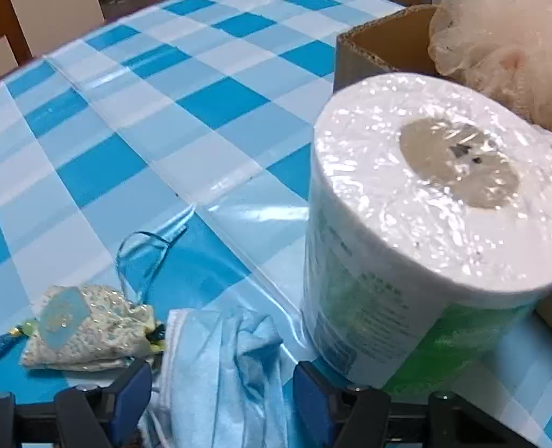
Input: Of the spot at pixel (272, 410) and the spot at pixel (474, 170), which sits deeper in the scene? Answer in JSON.
Output: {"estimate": "spot at pixel (272, 410)"}
Input: Tell me the distance between the spot at pixel (84, 298) and the spot at pixel (272, 410). Answer in mm. Answer in JSON.
Output: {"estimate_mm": 107}
Input: whats closer to the camera the spot at pixel (232, 276) or the spot at pixel (84, 298)
Answer in JSON.
Output: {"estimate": "spot at pixel (84, 298)"}
Input: Depth reading at the spot at pixel (192, 109)? Answer in mm. Answer in JSON.
Output: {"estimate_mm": 306}
Input: Can you tell how far the spot at pixel (259, 443) is from the camera? Answer in mm. Answer in JSON.
Output: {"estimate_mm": 136}
